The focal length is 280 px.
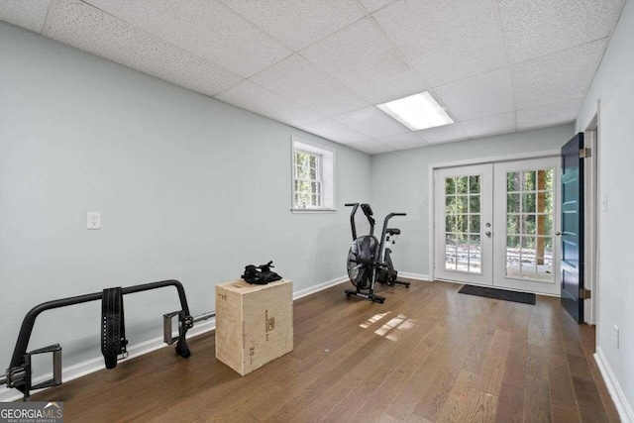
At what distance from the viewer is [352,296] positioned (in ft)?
13.0

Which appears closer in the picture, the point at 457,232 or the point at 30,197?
the point at 30,197

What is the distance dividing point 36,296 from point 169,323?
0.86 m

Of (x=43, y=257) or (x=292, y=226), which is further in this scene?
(x=292, y=226)

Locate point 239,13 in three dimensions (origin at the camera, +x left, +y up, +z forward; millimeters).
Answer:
(480, 1223, 1712)

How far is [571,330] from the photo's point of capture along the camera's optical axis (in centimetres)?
276

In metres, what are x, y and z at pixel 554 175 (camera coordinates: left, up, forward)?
(-3.37, 0.51, 3.94)

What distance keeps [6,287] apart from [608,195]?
13.5 ft

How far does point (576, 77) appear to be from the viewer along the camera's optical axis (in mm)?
2479

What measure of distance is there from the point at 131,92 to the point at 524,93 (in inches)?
146

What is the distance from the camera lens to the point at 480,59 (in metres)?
2.21

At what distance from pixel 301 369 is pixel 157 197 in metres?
1.90

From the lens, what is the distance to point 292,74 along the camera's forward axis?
96.6 inches

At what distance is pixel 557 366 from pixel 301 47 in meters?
3.09

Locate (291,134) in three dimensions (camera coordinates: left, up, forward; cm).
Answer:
(35, 107, 386)

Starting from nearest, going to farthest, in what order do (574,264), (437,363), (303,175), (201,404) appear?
(201,404) < (437,363) < (574,264) < (303,175)

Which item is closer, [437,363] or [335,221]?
[437,363]

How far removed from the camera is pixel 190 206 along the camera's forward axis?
8.88ft

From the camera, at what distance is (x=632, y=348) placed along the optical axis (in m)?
1.47

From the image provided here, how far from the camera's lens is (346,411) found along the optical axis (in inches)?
65.7

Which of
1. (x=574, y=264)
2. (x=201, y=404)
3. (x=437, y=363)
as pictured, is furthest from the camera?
(x=574, y=264)

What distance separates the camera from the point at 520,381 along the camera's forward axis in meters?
1.93

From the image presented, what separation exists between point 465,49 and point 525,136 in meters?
2.79
